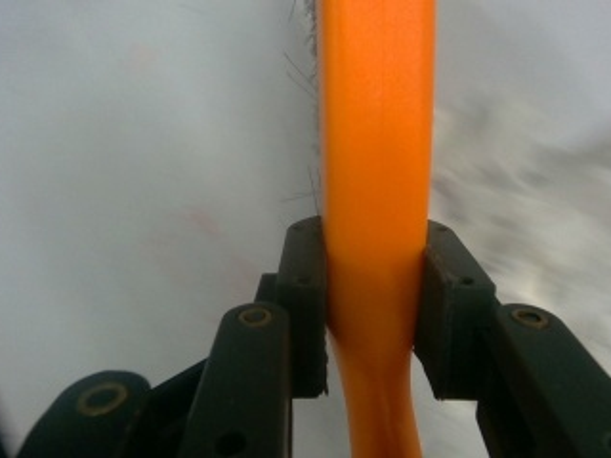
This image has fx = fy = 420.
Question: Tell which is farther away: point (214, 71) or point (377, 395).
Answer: point (214, 71)

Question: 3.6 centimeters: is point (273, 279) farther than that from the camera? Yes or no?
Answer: yes

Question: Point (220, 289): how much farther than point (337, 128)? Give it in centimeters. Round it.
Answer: 8 centimeters

